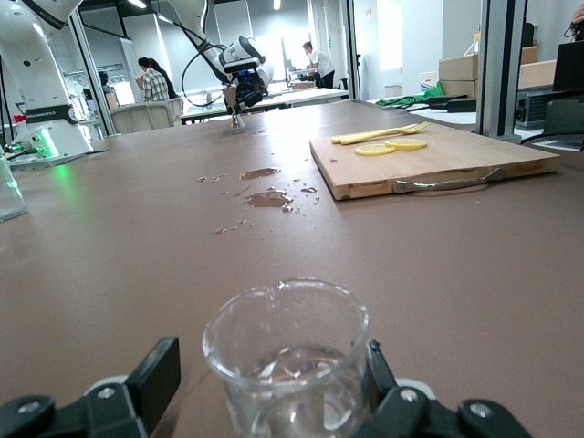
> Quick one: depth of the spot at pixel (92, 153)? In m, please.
The spot at pixel (92, 153) is at a depth of 1.105 meters.
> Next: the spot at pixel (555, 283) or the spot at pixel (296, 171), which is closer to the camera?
Between the spot at pixel (555, 283) and the spot at pixel (296, 171), the lens is nearest to the spot at pixel (555, 283).
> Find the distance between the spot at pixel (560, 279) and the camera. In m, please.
The photo places the spot at pixel (560, 279) at a depth of 0.200 meters.
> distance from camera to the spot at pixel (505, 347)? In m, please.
Measured from the camera, the spot at pixel (505, 347) is 0.159 meters away.
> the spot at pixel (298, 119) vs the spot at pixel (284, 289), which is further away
Seen from the camera, of the spot at pixel (298, 119) and the spot at pixel (284, 289) the further one is the spot at pixel (298, 119).
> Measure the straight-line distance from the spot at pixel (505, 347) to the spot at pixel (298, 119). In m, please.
The distance from the spot at pixel (505, 347) to the spot at pixel (298, 119) is 1.124 meters.
